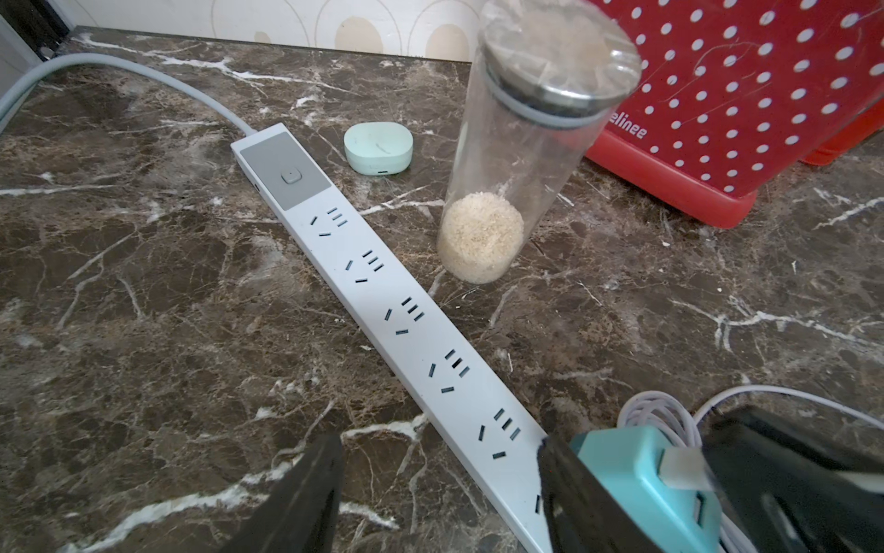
**Question:** Measure the gap from the fingertips to the mint case seen at x=377, y=148. Give it in inches. Number only.
**Answer:** 9.1

**Question:** tcp to the teal adapter seen at x=636, y=474 along the approach axis, how far
Give it in inches. Number only.
**Answer:** 0.3

**Question:** How far does the arm still need to advance before the fingertips are even with the power strip seen at x=383, y=312 in inches? Number only.
**Answer:** 4.0

**Question:** Q: Based on the wrist camera image, which vertical direction must the end effector shift to point directly at the teal adapter seen at x=636, y=474?
**Answer:** down

**Question:** Is the pointing axis of your fingers within 1 inch of the power strip seen at x=383, y=312? True or false?
**Answer:** false

